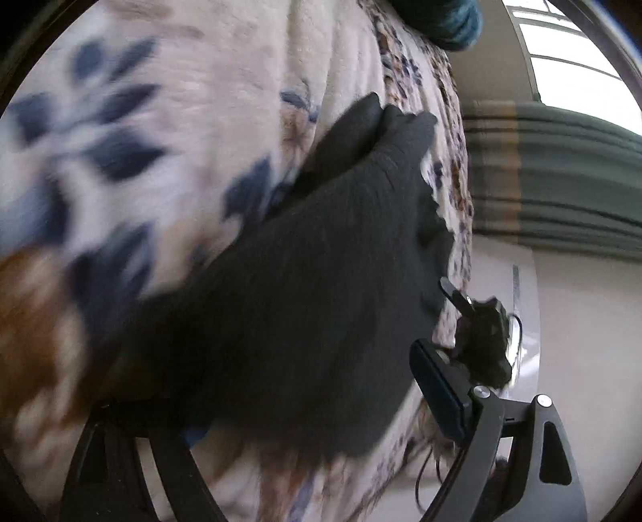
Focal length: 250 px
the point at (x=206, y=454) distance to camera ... 3.3 inches
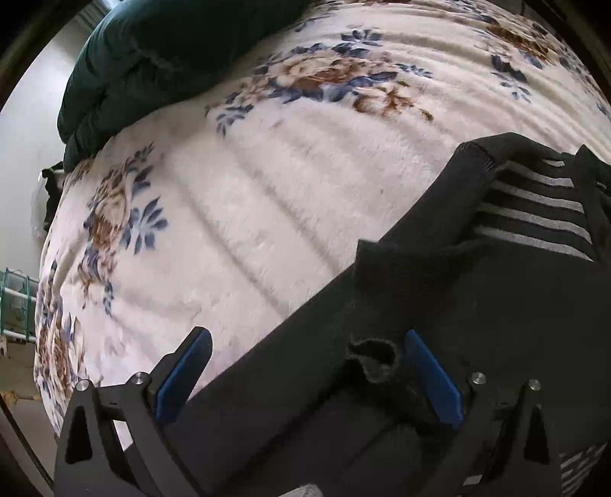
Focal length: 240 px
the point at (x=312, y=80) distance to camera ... 6.7 inches
